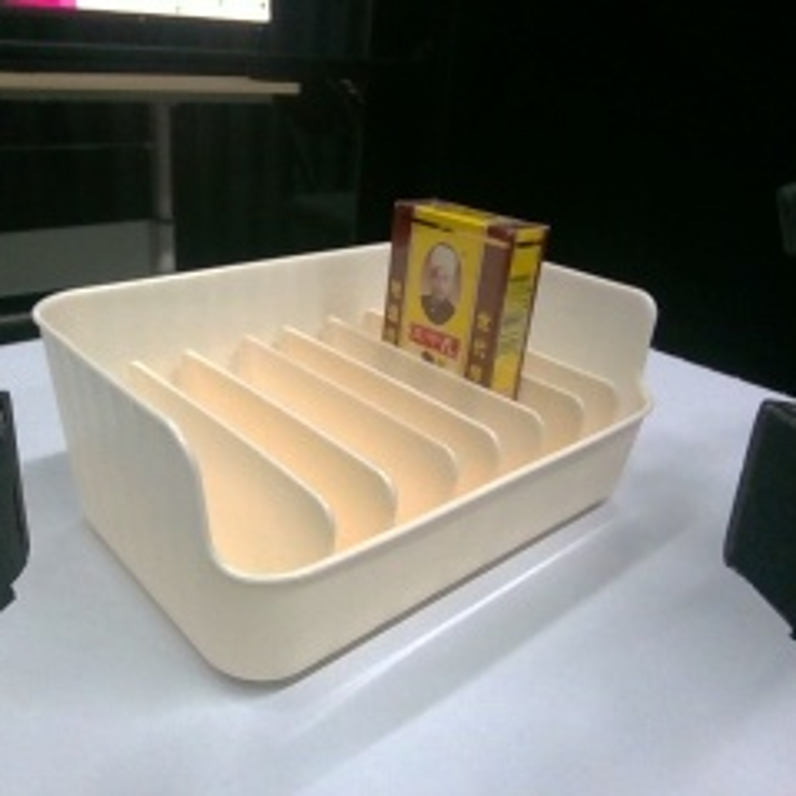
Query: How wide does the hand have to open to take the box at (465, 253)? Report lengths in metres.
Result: It measures about 0.059 metres.
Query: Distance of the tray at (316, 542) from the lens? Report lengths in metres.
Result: 0.210 metres, roughly.
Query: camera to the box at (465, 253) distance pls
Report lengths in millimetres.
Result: About 276 millimetres.
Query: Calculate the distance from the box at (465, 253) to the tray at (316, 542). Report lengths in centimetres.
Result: I get 13.1 centimetres.
